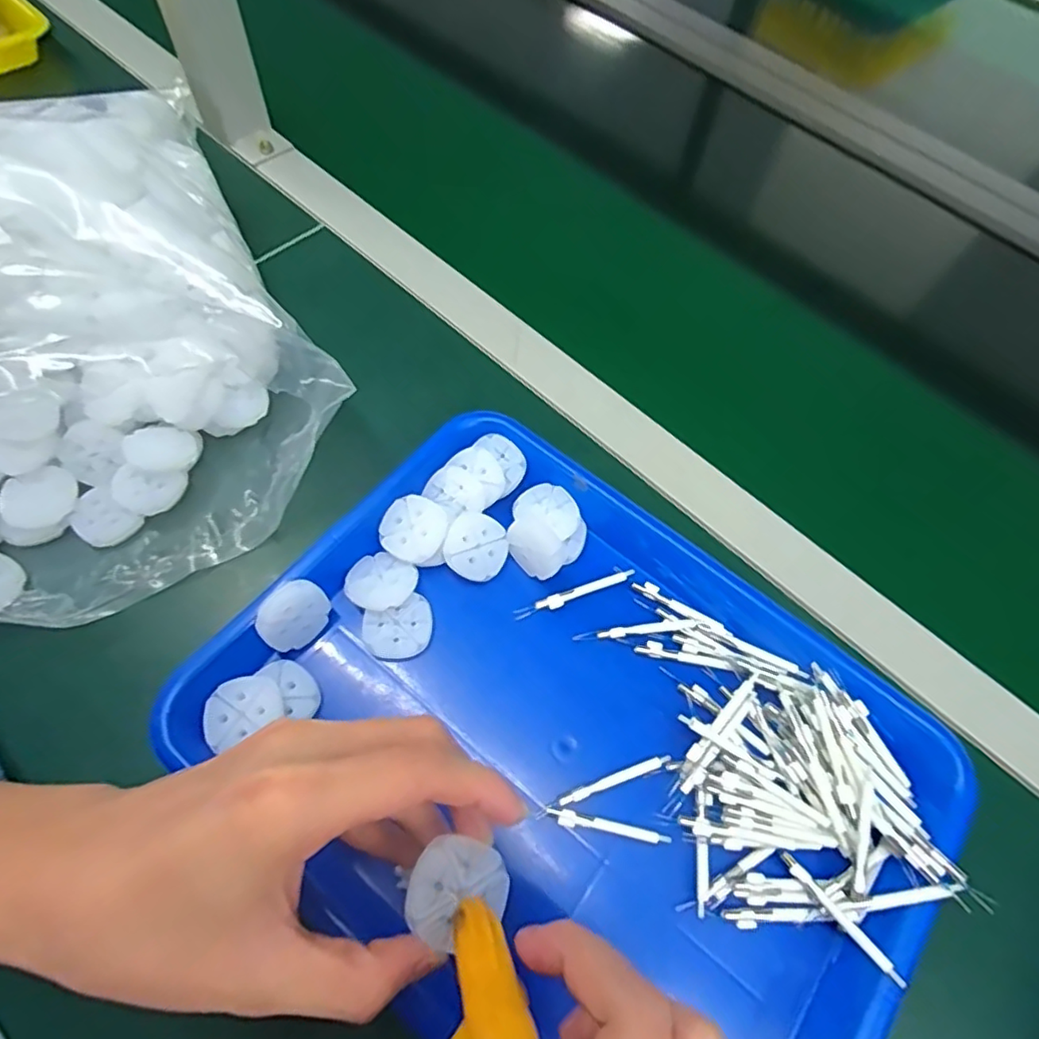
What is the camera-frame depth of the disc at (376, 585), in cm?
32.5
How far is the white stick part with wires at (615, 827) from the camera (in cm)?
28.7
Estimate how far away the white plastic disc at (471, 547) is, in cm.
33.4
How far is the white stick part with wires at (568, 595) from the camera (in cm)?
33.7
